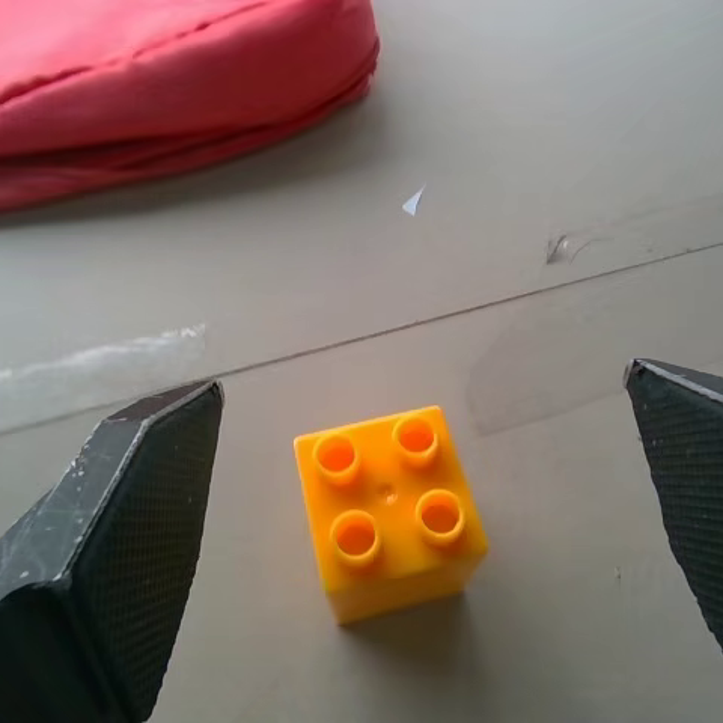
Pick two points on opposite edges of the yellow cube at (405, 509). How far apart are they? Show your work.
Physical size ≈ 3.2 cm
Opposite edges: (311, 533), (470, 493)
Apparent size = √((470 - 311)² + (533 - 493)²) = 164 px
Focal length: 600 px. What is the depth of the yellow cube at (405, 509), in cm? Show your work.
Depth = focal length · physical size / apparent size = 600 · 3.2 / 164 = 11.7 cm
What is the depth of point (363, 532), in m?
0.114
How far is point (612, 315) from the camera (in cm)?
19.6
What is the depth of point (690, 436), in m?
0.083
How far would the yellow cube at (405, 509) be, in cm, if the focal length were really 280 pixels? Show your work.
Depth = focal length · physical size / apparent size = 280 · 3.2 / 164 = 5.5 cm
